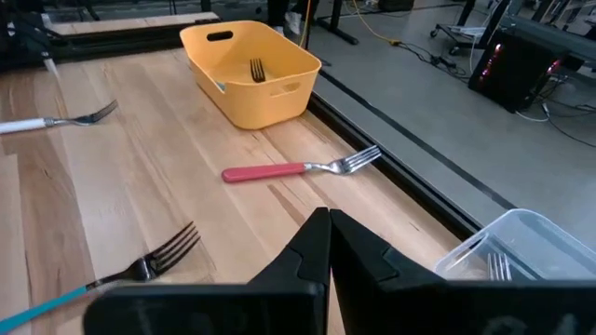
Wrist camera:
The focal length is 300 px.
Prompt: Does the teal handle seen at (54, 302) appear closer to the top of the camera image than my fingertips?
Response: No.

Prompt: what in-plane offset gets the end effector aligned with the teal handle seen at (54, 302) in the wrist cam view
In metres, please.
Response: 0.202m to the left and 0.122m down.

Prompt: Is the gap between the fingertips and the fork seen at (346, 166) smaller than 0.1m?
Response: No.

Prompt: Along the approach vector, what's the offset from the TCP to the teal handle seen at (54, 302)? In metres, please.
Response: Around 0.082m.

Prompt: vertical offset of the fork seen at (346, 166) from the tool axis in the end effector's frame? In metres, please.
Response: 0.075m down.

